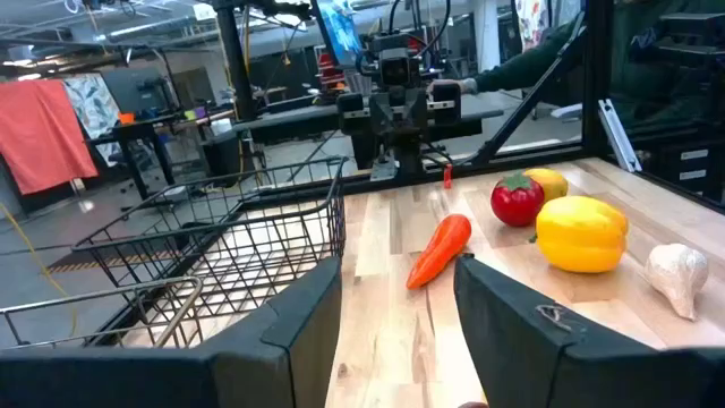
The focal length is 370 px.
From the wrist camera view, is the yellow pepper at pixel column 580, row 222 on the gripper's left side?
Nope
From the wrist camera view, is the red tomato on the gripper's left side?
Nope
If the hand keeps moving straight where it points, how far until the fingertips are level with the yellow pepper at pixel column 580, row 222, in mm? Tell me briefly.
Estimated 237 mm.
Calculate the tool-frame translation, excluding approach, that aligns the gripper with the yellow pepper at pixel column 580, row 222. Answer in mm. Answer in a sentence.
You'd move 201 mm right and 81 mm down.
